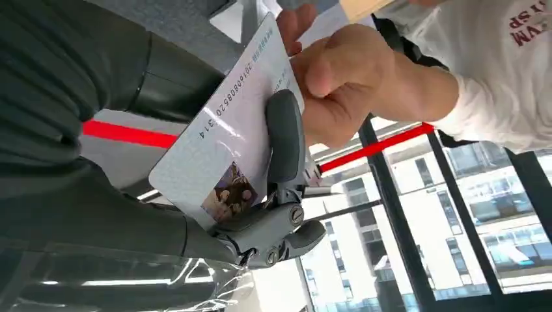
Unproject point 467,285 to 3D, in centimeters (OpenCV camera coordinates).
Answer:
(170.3, 113.9, 249.4)

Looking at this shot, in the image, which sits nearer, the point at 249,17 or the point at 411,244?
the point at 249,17

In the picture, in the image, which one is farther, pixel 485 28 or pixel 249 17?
pixel 249 17

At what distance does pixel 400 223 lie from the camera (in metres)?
2.780

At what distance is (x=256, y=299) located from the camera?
2.507 metres

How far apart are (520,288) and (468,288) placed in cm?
36.9

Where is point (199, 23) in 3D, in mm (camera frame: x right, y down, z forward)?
(-392, -687, 1421)

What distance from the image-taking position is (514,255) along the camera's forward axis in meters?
2.385

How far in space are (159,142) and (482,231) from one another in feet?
9.384

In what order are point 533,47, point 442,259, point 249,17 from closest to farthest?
point 533,47 < point 249,17 < point 442,259

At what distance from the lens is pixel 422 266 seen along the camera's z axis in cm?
265.0

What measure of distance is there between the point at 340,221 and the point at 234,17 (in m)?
2.499

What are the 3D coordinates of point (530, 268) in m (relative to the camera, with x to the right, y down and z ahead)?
(2.112, 0.924, 2.327)

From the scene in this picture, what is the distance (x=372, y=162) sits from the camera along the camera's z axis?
2.961 meters

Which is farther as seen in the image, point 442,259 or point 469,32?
point 442,259

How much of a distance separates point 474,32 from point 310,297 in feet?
10.543

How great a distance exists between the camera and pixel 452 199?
8.580ft

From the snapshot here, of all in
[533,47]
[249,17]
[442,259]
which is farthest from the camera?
[442,259]

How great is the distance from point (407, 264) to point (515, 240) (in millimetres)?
914

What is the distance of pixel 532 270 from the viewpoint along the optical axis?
2.320m

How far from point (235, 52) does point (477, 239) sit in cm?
257.8

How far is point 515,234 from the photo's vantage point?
2402 mm

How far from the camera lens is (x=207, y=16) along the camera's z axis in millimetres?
1371
